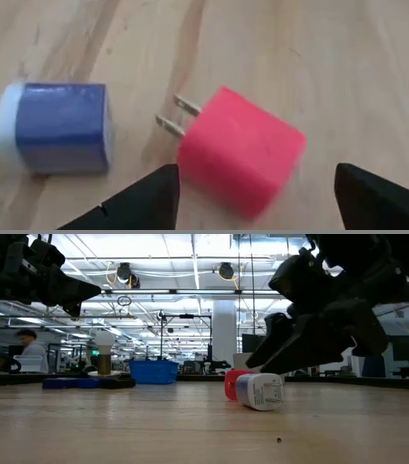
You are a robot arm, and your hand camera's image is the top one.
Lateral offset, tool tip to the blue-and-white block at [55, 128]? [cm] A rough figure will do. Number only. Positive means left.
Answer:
7
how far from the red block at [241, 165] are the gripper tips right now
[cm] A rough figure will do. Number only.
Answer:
1
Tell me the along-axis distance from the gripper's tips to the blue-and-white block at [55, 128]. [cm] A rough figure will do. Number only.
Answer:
1
